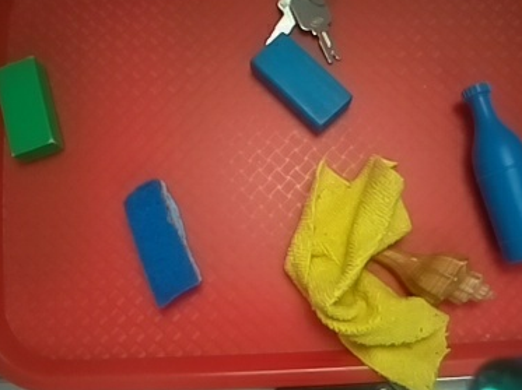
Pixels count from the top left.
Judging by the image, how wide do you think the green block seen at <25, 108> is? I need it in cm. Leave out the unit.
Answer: 3.2
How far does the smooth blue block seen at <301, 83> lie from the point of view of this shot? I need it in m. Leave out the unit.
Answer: 0.284
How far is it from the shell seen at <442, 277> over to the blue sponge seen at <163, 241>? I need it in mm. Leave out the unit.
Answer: 165
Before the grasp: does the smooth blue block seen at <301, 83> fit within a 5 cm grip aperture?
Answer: yes
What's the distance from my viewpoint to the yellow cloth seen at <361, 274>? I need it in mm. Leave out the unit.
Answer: 276
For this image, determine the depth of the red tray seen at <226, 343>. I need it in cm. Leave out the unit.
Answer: 28.4
